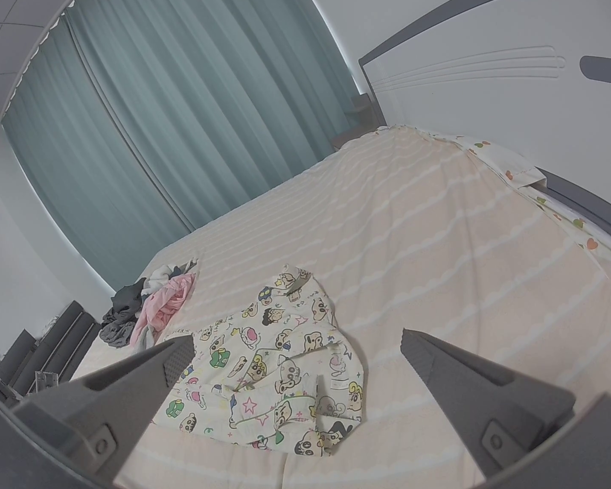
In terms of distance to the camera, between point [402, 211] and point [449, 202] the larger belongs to point [402, 211].
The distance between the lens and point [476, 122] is 49.4 cm.
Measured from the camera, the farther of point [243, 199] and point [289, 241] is point [243, 199].
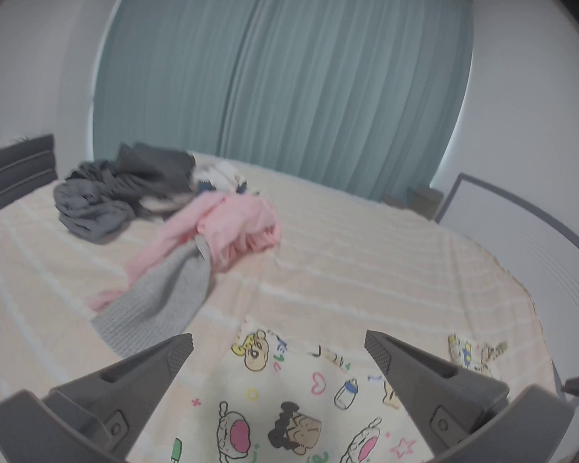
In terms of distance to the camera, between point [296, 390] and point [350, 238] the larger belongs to point [350, 238].
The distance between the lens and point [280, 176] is 102.8 cm.
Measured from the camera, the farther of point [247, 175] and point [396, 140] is point [396, 140].
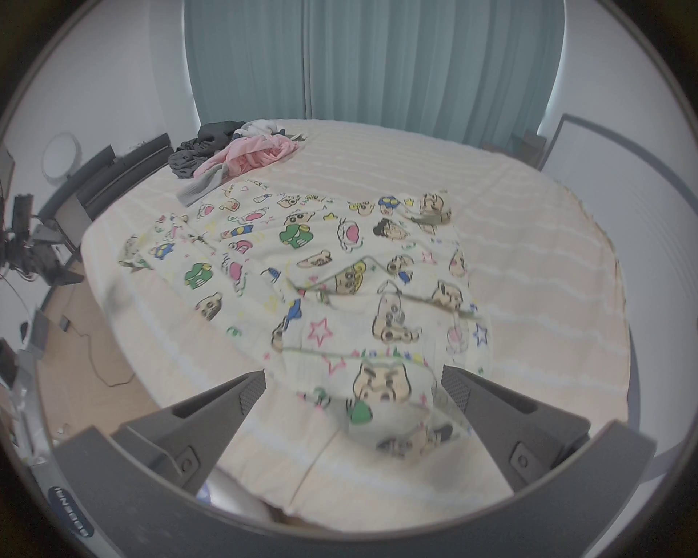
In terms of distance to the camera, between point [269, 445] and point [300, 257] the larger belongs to point [300, 257].
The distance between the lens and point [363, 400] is 14.2 cm.
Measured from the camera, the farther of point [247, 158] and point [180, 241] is point [247, 158].
